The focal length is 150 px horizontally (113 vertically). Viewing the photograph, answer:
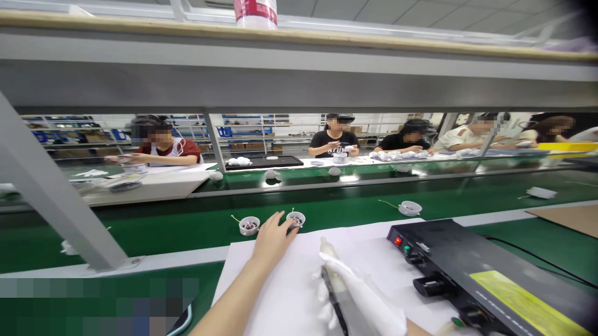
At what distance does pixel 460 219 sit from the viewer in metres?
0.35

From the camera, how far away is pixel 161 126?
1.06 meters

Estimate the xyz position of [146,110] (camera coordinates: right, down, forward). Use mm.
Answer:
(-745, -372, 719)

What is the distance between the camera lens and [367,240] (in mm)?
346

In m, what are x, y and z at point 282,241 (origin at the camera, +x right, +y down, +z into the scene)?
(-0.034, 0.208, 0.313)

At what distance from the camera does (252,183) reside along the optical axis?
3.334 ft

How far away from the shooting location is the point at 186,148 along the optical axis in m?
1.15

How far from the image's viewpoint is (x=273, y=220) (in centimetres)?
37.5

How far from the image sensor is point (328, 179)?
3.022 ft

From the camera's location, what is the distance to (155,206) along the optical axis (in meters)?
0.61

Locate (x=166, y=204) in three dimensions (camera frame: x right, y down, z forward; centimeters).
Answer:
(-55.8, 20.6, 62.2)

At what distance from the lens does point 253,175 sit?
1032mm
